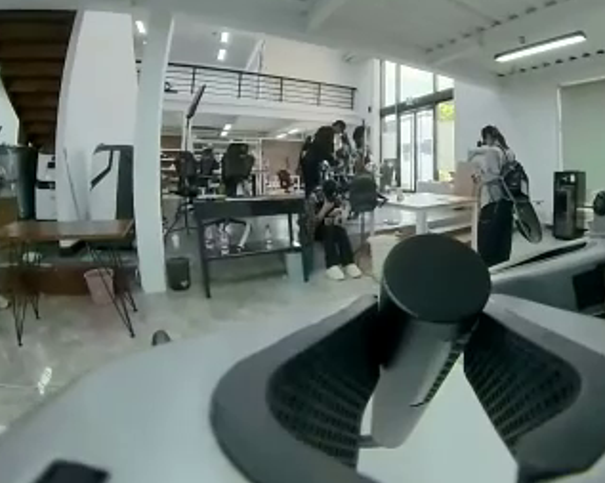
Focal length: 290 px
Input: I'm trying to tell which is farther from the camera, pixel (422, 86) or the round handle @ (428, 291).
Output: Pixel (422, 86).
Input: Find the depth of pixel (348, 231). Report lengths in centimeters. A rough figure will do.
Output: About 363cm.
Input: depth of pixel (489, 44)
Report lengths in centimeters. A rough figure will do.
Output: About 241cm.
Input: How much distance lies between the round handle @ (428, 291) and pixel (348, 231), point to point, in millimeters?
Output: About 3595mm.
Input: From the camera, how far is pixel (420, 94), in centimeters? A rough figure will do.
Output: About 450cm.
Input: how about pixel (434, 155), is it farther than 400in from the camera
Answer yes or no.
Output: No.
